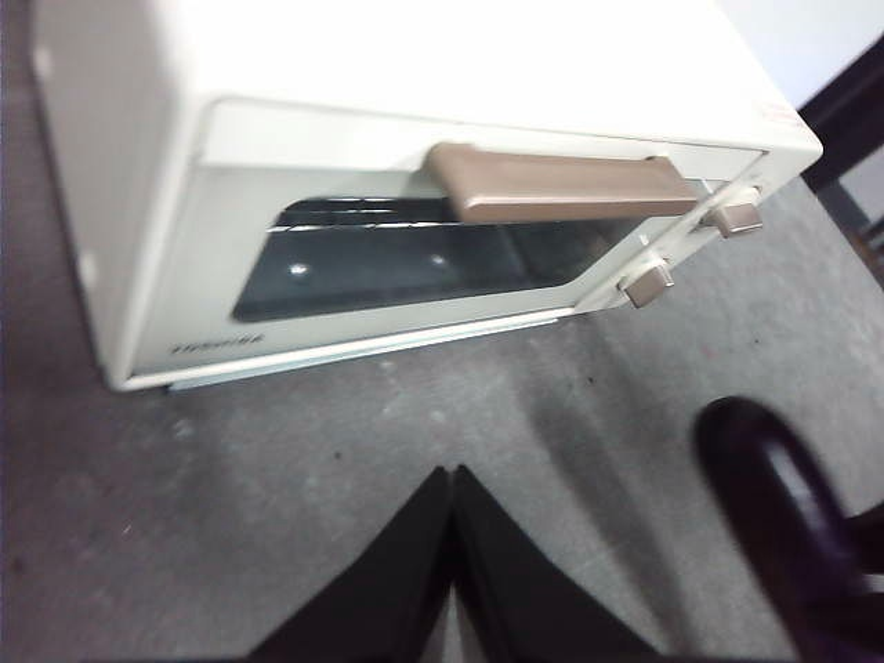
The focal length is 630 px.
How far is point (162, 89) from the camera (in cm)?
17.1
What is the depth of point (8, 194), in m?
0.329
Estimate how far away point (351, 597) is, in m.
0.078
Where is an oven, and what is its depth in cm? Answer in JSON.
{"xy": [387, 151], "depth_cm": 20.3}
